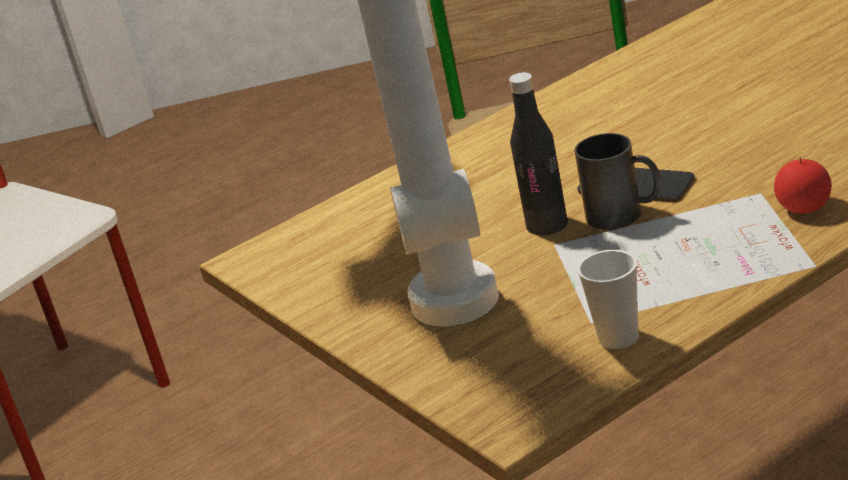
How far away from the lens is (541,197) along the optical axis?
2.17m

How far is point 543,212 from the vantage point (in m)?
2.18

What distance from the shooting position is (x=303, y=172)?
14.577 feet

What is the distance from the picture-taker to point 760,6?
107.18 inches

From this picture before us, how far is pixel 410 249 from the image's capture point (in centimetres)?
199.6

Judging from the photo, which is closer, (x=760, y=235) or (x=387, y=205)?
(x=760, y=235)

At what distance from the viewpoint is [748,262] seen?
6.672 feet

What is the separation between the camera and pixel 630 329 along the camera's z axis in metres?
1.91

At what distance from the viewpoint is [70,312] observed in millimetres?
4013

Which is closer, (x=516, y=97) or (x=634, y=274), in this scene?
(x=634, y=274)

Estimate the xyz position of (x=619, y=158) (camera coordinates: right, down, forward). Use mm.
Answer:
(265, -110, 2123)

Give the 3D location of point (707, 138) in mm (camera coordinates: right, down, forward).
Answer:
(425, -152, 2346)

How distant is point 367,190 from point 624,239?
0.46 meters

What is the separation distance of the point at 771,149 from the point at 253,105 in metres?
2.85

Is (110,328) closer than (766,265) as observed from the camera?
No

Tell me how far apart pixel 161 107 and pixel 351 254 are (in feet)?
9.60

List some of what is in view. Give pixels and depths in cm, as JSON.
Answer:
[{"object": "bottle", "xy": [535, 162], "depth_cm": 213.8}]

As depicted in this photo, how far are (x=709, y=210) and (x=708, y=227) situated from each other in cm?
4.6
